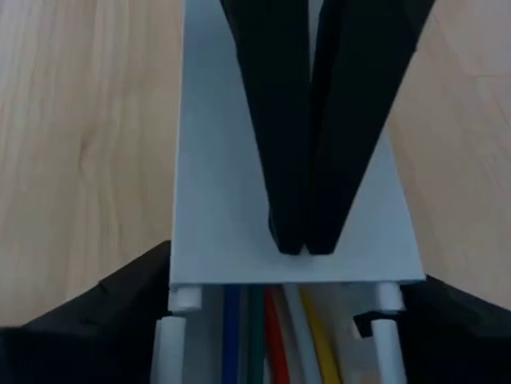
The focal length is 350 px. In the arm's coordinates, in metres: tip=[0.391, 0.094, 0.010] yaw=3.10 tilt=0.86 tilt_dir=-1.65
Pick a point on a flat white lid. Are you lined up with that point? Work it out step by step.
Flat white lid: pixel (241, 160)
Going straight down, the gripper lands at: (264, 255)
Error right in the picture ≈ -0.009 m
Error up in the picture ≈ 0.012 m
Picture right, in the arm's axes = (cos(yaw), sin(yaw)) = (cos(3.10), sin(3.10)) = (-0.999, 0.042)
Picture up, in the arm's axes = (-sin(yaw), cos(yaw)) = (-0.042, -0.999)
Move = error right * picture right + error up * picture up = -0.009 * (-0.999, 0.042) + 0.012 * (-0.042, -0.999) = (0.008, -0.012) m
Target = tip + move = (0.391, 0.094) + (0.008, -0.012) = (0.399, 0.082) m
Distance to move = sqrt(0.008^2 + (-0.012)^2) = 0.014 m
Lined up (within 0.02 m)? 0.014 < 0.02, so yes
